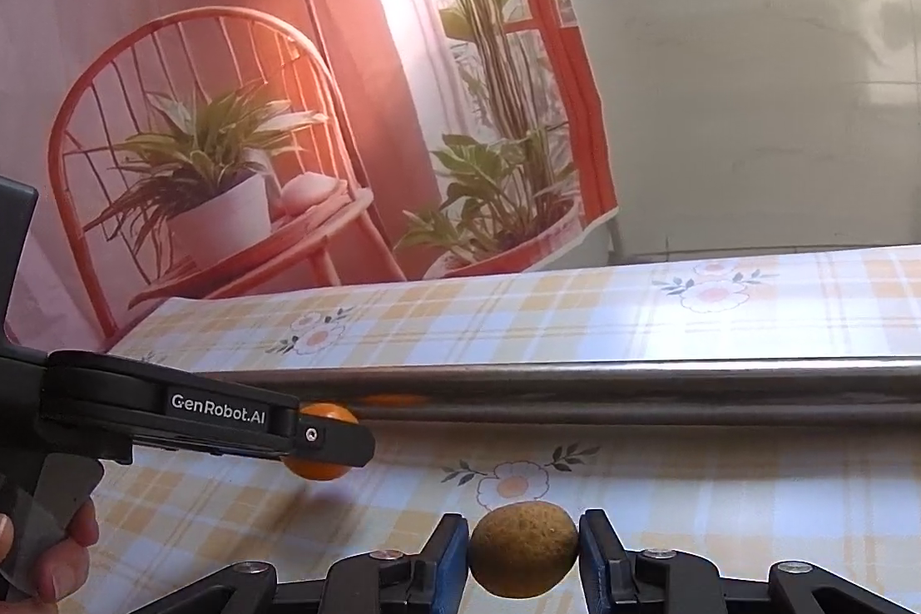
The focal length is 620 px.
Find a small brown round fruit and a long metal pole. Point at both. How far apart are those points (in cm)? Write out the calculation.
Small brown round fruit: at (526, 545), depth ≈ 13.7 cm
Long metal pole: at (891, 390), depth ≈ 21.1 cm
Offset across the image ≈ 14.6 cm
Depth offset = 21.1 − 13.7 = 7.4 cm
Total distance = √(offset across the image² + depth offset²) = √(14.6² + 7.4²) = 16.4 cm
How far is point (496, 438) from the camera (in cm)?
28.6
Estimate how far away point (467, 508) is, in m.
0.26
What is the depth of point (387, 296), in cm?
45.5
